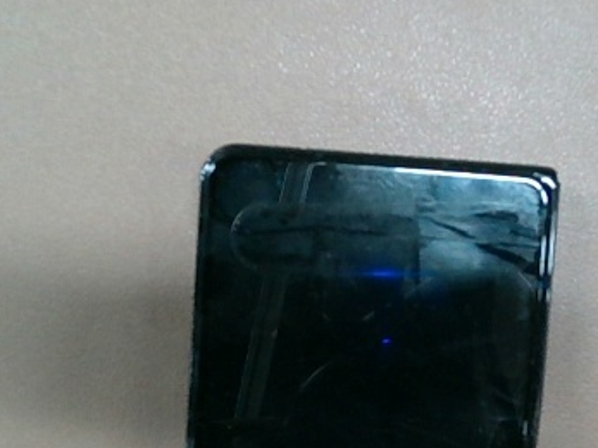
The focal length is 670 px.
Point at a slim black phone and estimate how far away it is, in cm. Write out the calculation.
Location: (374, 286)
Edges: (190, 410), (534, 430)
Apparent size = sqrt((534 - 190)**2 + (430 - 410)**2) = 345 px
Real size ~ 7.0 cm
Depth = focal length * real size / apparent size = 670 * 7.0 / 345 = 13.6 cm
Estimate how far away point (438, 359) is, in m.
0.13
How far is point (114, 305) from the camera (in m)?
0.14
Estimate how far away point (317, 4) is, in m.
0.14
